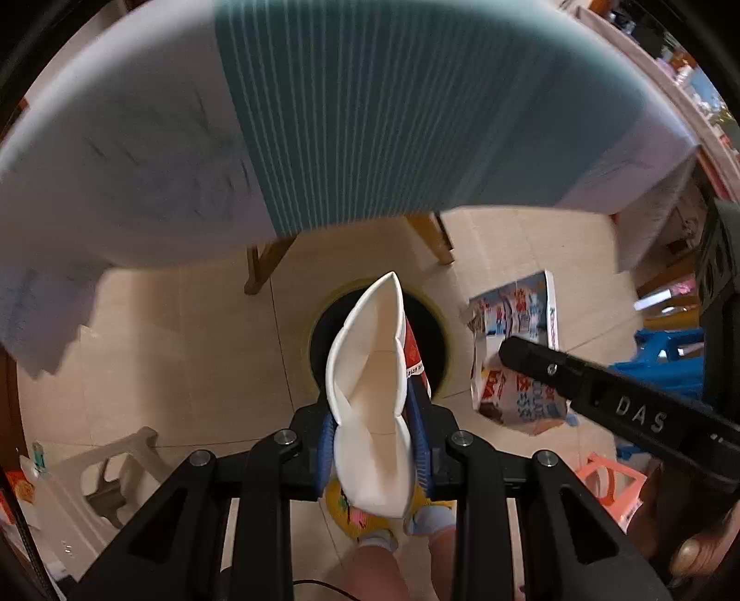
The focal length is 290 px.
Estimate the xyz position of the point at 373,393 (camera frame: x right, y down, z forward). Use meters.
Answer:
(0.002, 0.027, 0.093)

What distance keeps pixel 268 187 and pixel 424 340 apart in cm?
40.8

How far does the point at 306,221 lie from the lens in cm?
15.8

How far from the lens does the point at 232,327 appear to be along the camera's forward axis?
644mm

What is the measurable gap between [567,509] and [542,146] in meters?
0.174

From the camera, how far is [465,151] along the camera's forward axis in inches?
4.93

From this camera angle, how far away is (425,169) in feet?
0.445

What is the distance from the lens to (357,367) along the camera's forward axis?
98 millimetres

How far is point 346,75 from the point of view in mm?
74

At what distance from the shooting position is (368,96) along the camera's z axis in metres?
0.086

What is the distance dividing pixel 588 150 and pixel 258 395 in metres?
0.705

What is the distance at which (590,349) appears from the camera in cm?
71.6

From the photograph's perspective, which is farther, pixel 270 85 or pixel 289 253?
pixel 289 253

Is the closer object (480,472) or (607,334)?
(480,472)

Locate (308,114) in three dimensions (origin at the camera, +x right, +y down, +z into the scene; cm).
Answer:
(-2.3, -7.6, 8.7)

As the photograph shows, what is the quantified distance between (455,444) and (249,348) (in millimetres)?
650

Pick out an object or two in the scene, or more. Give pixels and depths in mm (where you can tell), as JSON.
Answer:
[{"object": "teal ribbed mat", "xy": [393, 116], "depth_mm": 98}, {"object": "white stool", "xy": [104, 485]}, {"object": "printed chocolate box", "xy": [518, 399]}, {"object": "round bin", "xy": [307, 342], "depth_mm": 408}, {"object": "blue stool", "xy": [666, 352]}, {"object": "crushed white paper cup", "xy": [370, 384], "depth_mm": 95}]

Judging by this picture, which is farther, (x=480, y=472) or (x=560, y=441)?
(x=560, y=441)
